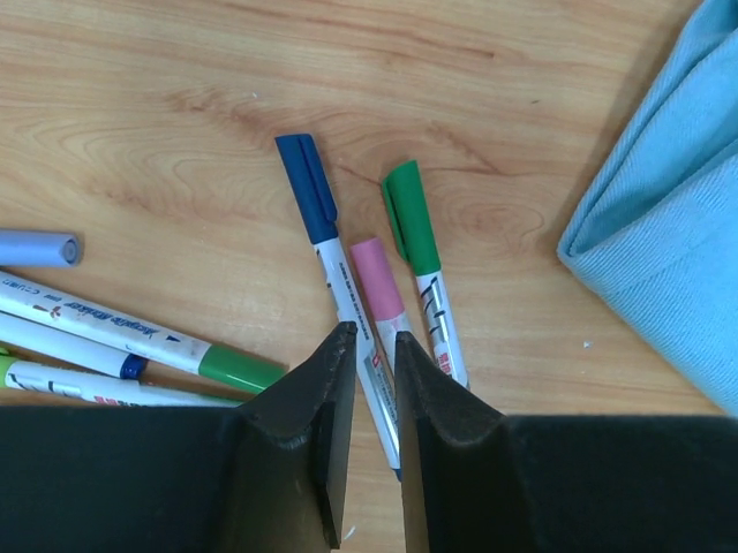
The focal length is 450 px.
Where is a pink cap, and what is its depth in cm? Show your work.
Position in the image: (373, 265)
Opposite edges: (364, 242), (391, 318)
Size in pixels = √((391 − 364)² + (318 − 242)²) = 81 px
True size ≈ 3.0 cm
Depth = focal length × true size / size in pixels = 450 × 3.0 / 81 = 16.7 cm
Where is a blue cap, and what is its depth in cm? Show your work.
Position in the image: (298, 150)
Opposite edges: (293, 135), (327, 239)
Size in pixels = √((327 − 293)² + (239 − 135)²) = 109 px
True size ≈ 3.9 cm
Depth = focal length × true size / size in pixels = 450 × 3.9 / 109 = 16.1 cm
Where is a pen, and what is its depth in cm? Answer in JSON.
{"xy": [306, 175], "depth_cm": 16.1}
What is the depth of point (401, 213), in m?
0.17
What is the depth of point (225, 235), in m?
0.17
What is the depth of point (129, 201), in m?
0.17
